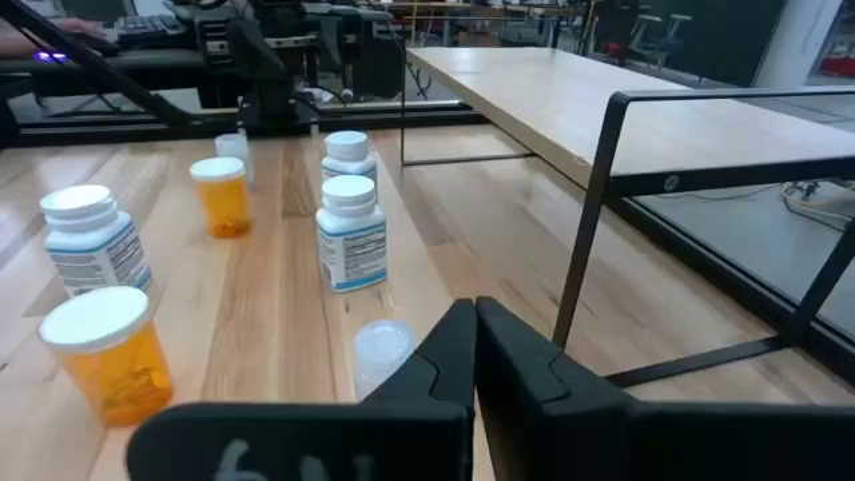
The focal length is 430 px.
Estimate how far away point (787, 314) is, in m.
0.326
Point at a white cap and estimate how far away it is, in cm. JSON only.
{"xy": [102, 315], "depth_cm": 21.5}
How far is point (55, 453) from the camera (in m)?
0.223
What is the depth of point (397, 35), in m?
0.550
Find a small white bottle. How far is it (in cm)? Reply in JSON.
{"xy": [349, 161], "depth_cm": 41.4}
